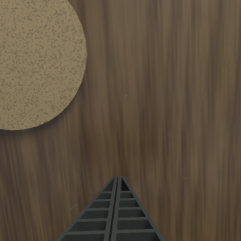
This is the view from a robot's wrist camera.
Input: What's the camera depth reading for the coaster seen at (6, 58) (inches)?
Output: roughly 6.1 inches
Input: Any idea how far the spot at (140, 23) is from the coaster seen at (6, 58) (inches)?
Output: roughly 3.5 inches
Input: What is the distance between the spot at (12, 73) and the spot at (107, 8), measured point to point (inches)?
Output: roughly 2.9 inches
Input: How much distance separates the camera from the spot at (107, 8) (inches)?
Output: roughly 5.9 inches
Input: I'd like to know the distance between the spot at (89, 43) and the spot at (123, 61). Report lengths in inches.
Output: roughly 1.0 inches
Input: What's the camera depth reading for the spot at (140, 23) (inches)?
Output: roughly 5.9 inches
